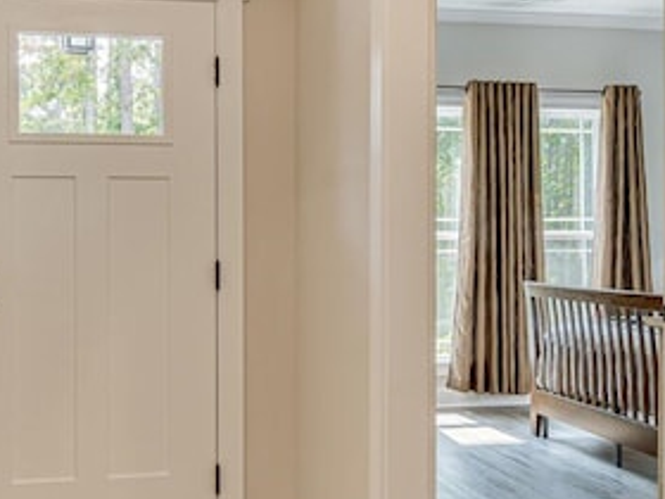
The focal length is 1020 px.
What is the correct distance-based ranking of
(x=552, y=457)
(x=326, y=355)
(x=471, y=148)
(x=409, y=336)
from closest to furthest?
1. (x=409, y=336)
2. (x=326, y=355)
3. (x=552, y=457)
4. (x=471, y=148)

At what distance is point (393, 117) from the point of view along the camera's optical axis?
8.74ft

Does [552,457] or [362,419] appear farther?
[552,457]

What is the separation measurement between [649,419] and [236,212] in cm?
230

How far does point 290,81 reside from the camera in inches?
151

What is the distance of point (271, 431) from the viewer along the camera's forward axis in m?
3.83

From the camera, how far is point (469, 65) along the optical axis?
7342 mm

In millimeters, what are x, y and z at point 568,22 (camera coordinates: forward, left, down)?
(7560, -1750, -1682)

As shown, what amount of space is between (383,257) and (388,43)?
560 millimetres

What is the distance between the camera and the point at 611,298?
5152mm

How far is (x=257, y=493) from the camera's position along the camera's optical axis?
12.5 feet

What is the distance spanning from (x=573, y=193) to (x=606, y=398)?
2.97m

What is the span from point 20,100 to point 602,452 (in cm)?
369

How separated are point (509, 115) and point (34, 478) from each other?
4.65 m

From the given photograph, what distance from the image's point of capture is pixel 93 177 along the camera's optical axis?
12.0 ft

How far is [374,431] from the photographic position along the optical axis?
2749 millimetres

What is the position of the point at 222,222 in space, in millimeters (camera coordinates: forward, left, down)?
(3775, 409, -102)

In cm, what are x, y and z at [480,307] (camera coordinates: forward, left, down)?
(710, -103, 40)

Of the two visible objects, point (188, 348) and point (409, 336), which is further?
point (188, 348)

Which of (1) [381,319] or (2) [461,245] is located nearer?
(1) [381,319]

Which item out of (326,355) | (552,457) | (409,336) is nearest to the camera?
(409,336)

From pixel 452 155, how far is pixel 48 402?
447cm

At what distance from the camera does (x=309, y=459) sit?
3.60 meters
